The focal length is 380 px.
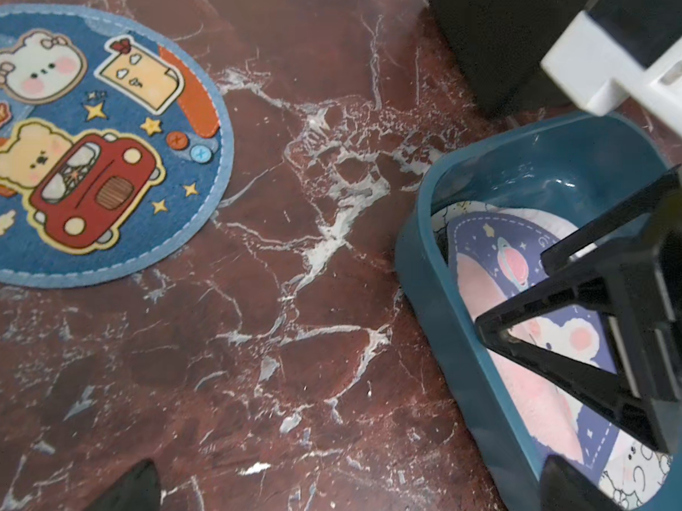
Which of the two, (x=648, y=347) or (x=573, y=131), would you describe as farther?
(x=573, y=131)

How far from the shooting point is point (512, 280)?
274mm

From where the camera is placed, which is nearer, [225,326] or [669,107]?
[669,107]

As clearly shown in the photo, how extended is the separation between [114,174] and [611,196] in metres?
0.392

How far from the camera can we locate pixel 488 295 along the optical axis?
25.5 cm

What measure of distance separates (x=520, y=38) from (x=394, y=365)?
25.5 cm

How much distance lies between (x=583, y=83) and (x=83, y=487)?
268 mm

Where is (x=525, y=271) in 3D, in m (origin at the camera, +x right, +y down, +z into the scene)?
(0.138, 0.011, 0.282)

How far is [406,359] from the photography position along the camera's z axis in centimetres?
25.5

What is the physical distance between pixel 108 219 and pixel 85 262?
0.086 ft

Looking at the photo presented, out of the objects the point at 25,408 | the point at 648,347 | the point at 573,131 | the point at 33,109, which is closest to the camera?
the point at 648,347

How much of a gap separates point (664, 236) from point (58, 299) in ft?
0.871

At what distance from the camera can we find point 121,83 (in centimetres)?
25.3

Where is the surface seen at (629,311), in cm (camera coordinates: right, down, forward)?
(9.0, 1.6, 11.7)

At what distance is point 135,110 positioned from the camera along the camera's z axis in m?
0.249

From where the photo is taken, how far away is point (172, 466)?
19.6 centimetres

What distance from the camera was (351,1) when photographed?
353mm

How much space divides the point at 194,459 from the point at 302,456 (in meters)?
0.057

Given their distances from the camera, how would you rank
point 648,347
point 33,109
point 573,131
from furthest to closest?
1. point 573,131
2. point 33,109
3. point 648,347

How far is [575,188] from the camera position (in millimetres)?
348

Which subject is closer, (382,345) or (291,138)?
(382,345)

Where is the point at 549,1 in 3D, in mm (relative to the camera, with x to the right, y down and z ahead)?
(144, -164, 260)

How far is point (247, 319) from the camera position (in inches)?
9.10
